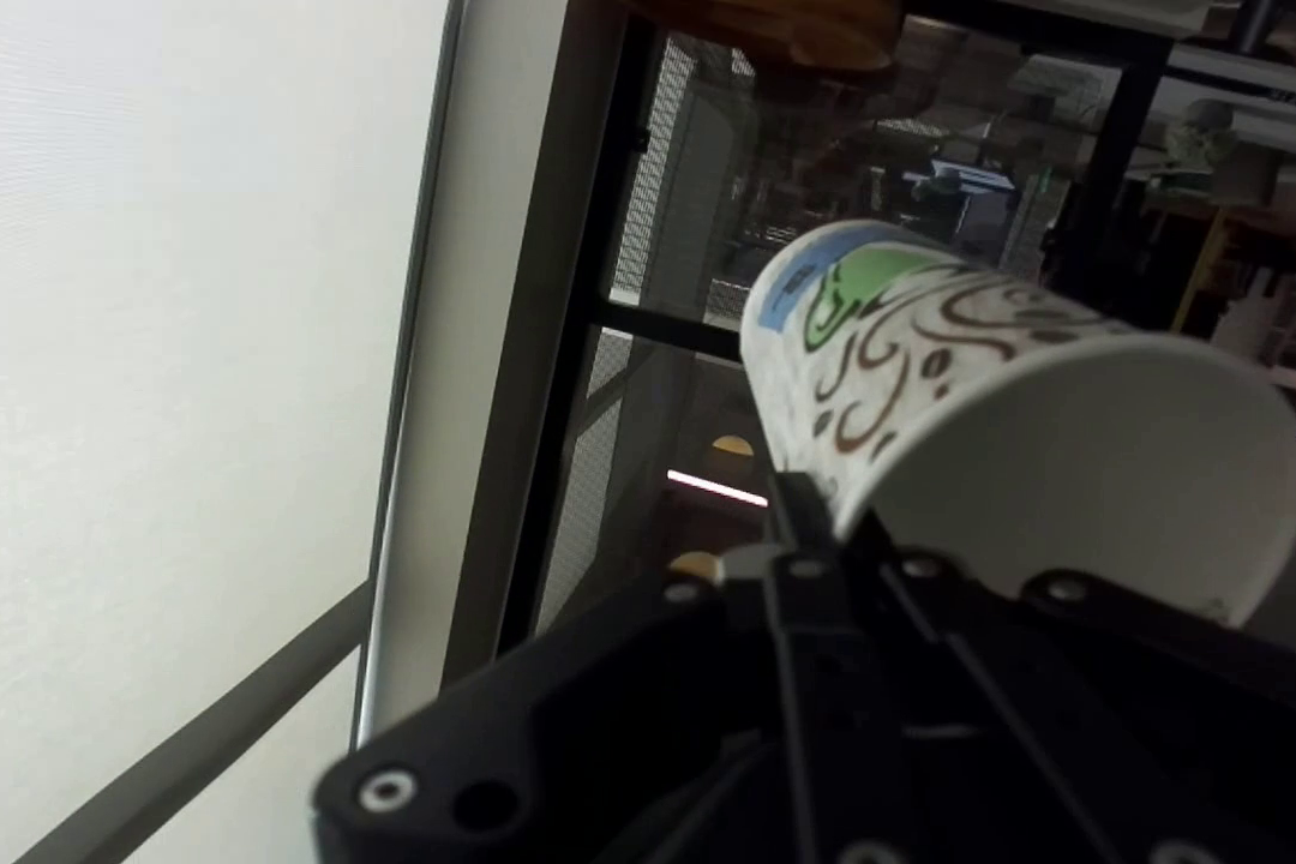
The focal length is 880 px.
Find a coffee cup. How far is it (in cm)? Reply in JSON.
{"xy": [893, 343], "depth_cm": 15.8}
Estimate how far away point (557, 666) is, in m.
0.103
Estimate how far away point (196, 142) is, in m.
0.642
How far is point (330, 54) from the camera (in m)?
0.769
